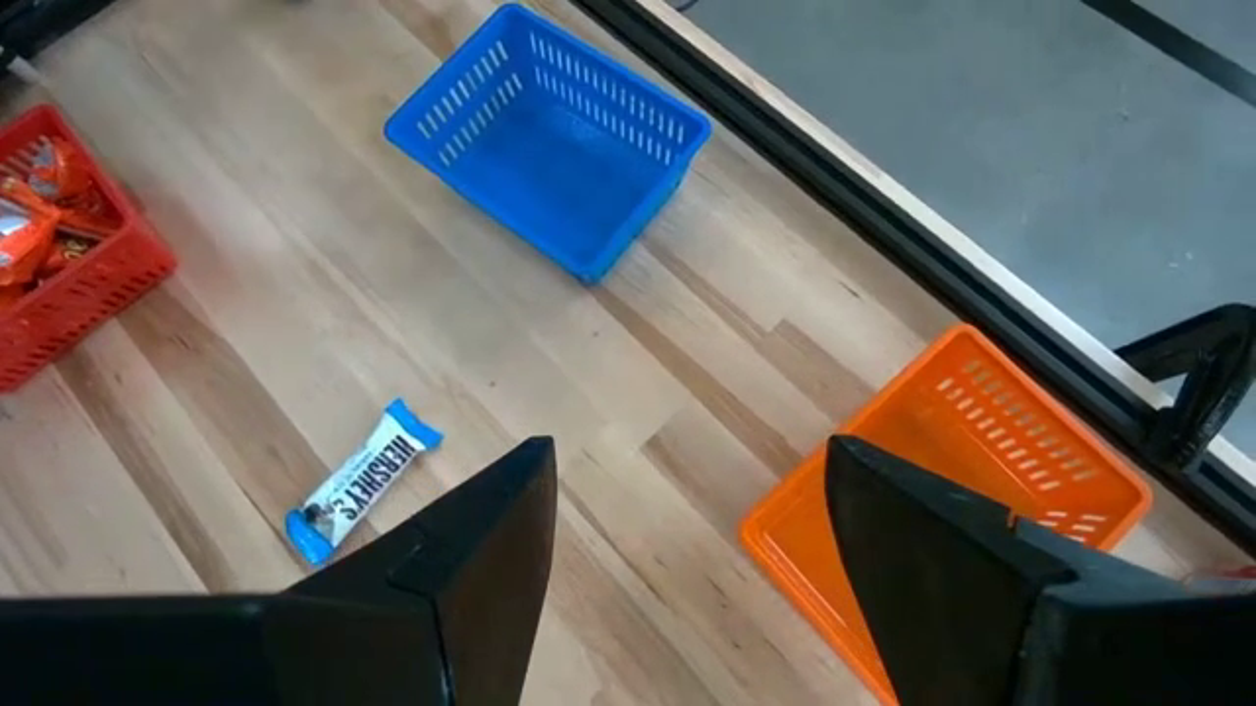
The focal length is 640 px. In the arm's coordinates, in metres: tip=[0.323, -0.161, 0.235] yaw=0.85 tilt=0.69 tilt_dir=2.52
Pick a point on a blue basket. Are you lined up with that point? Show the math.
Blue basket: pixel (552, 138)
Going straight down, the gripper lands at: (701, 536)
Gap right in the picture ≈ -0.089 m
Gap up in the picture ≈ 0.247 m
Picture right, in the arm's axes = (cos(yaw), sin(yaw)) = (cos(0.85), sin(0.85)) = (0.660, 0.751)
Picture up, in the arm's axes = (-sin(yaw), cos(yaw)) = (-0.751, 0.660)
Move = gap right * picture right + gap up * picture up = -0.089 * (0.660, 0.751) + 0.247 * (-0.751, 0.660) = (-0.244, 0.096) m
Goal = tip + move = (0.323, -0.161) + (-0.244, 0.096) = (0.079, -0.065) m
Distance to move = sqrt((-0.244)^2 + 0.096^2) = 0.262 m
Lined up (within 0.02 m)? 0.262 >= 0.02, so no
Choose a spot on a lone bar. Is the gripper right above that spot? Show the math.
Lone bar: pixel (364, 481)
Going straight down, the gripper lands at: (701, 536)
Gap right in the picture ≈ -0.181 m
Gap up in the picture ≈ 0.027 m
Picture right, in the arm's axes = (cos(yaw), sin(yaw)) = (cos(0.85), sin(0.85)) = (0.660, 0.751)
Picture up, in the arm's axes = (-sin(yaw), cos(yaw)) = (-0.751, 0.660)
Move = gap right * picture right + gap up * picture up = -0.181 * (0.660, 0.751) + 0.027 * (-0.751, 0.660) = (-0.140, -0.118) m
Goal = tip + move = (0.323, -0.161) + (-0.140, -0.118) = (0.183, -0.279) m
Distance to move = sqrt((-0.140)^2 + (-0.118)^2) = 0.183 m
Lined up (within 0.02 m)? 0.183 >= 0.02, so no
